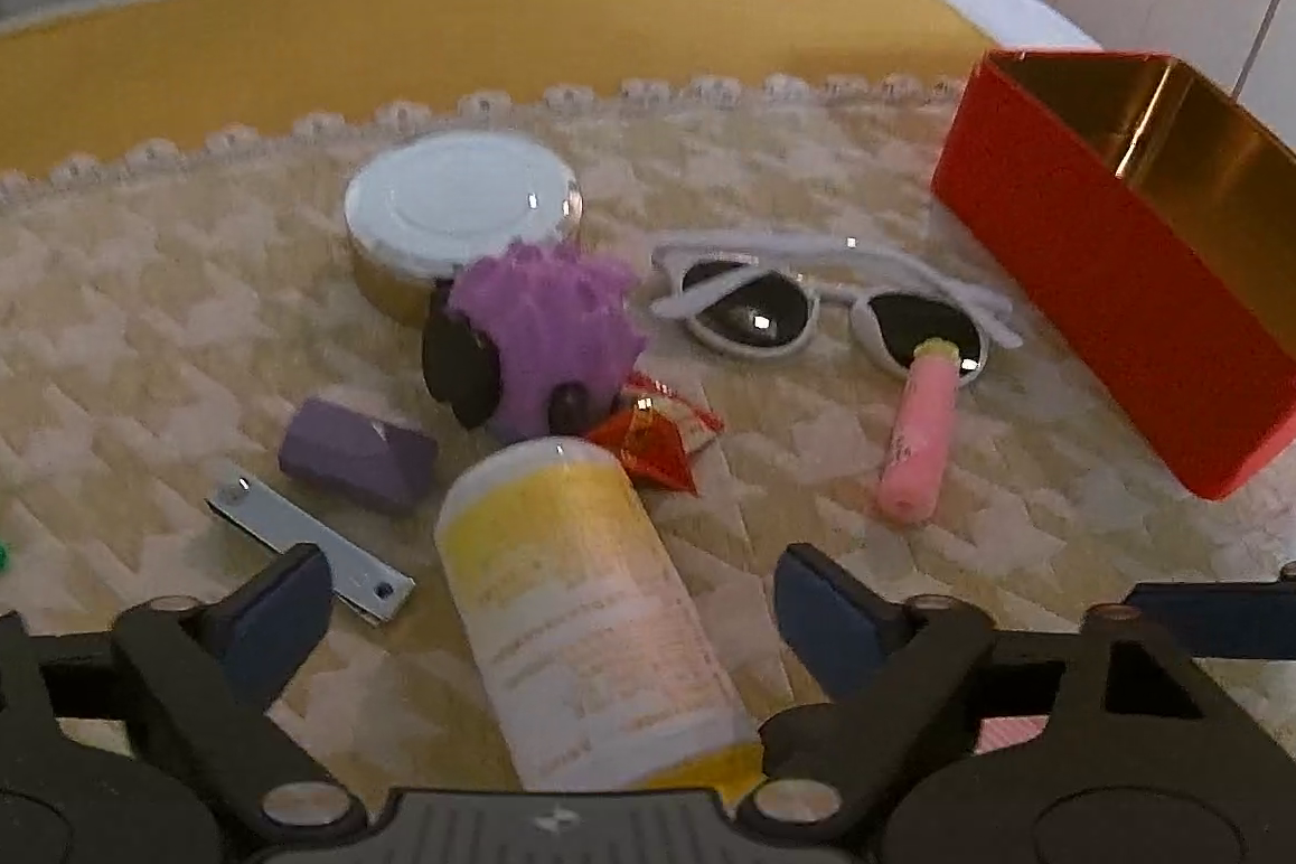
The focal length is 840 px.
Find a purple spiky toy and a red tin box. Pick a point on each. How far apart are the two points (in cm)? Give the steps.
Purple spiky toy: at (534, 340), depth ≈ 20.1 cm
Red tin box: at (1211, 280), depth ≈ 20.1 cm
Offset across the image ≈ 21.1 cm
Depth offset = 20.1 - 20.1 = 0.0 cm
Distance = √(offset across the image² + depth offset²) = √(21.1² + 0.0²) = 21.1 cm
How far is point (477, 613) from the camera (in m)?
0.163
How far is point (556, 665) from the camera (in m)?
0.148
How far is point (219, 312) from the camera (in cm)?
25.3
